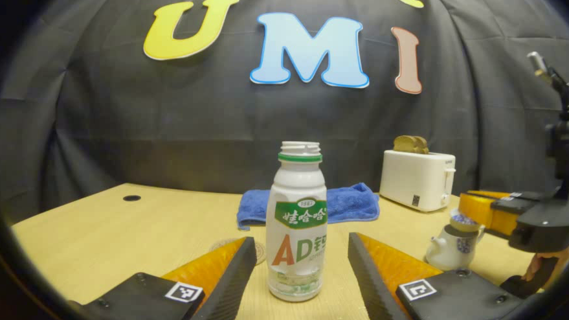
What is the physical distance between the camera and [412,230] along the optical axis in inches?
14.76

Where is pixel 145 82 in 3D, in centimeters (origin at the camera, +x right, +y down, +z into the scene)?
(-52.2, -30.9, 59.6)

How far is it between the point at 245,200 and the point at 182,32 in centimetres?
69.9

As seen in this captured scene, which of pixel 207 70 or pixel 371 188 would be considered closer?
pixel 207 70

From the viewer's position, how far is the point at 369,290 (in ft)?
0.263

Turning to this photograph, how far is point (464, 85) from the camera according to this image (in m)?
0.630

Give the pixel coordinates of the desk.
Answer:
(89, 234)

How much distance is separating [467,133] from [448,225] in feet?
2.494

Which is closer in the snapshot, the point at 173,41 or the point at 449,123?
the point at 173,41

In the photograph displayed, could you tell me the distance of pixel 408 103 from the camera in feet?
2.156

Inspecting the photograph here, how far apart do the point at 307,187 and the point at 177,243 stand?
0.303m

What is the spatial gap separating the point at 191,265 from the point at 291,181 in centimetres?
11.0

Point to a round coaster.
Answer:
(259, 253)

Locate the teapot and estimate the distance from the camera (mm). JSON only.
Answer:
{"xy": [453, 241], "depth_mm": 190}

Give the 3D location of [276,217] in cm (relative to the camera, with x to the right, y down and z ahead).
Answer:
(-0.8, 5.9, 18.2)

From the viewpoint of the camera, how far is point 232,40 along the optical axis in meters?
0.578

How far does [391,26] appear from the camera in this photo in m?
0.602

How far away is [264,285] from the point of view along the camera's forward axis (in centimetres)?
23.5

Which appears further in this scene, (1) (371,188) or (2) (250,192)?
(1) (371,188)

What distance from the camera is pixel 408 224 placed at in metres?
0.409

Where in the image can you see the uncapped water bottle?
(296, 222)
